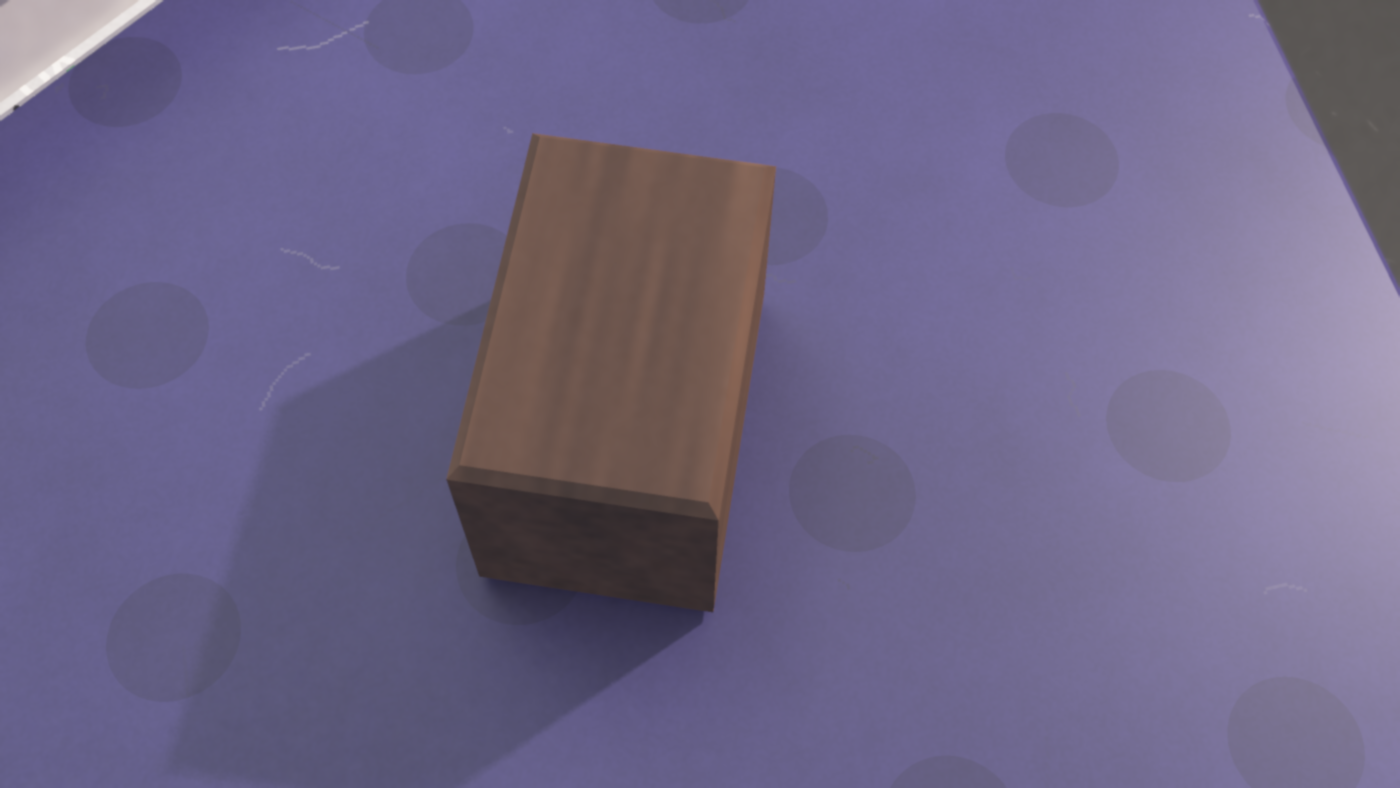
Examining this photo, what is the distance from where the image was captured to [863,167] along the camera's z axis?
253 mm

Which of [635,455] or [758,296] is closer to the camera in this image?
[635,455]

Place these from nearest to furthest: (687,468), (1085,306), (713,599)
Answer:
(687,468) < (713,599) < (1085,306)

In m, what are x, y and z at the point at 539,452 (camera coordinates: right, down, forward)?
(-0.019, 0.007, 0.189)

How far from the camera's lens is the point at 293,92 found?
25.8cm

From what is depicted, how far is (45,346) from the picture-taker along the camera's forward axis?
237 millimetres

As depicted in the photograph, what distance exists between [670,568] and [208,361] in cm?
8.1

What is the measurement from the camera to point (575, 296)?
199mm

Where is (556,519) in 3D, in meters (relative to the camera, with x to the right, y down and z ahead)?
(-0.018, 0.016, 0.195)

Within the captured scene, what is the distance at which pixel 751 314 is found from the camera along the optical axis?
200mm

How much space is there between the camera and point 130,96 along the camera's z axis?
0.26 meters

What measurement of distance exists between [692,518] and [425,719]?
5.2 cm

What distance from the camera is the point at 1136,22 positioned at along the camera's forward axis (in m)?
0.27

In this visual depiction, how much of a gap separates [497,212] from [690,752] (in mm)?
91

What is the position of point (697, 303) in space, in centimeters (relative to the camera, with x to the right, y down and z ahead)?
(0.0, -1.1, 19.9)

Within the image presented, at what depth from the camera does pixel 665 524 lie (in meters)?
0.19

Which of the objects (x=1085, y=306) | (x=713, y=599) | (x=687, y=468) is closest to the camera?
(x=687, y=468)

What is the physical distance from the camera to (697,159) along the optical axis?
20.8 centimetres

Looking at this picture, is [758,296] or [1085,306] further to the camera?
[1085,306]

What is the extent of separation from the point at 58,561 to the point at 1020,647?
13.5 cm

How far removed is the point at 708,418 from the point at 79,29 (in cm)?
13.8

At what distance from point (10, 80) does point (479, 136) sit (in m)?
0.08
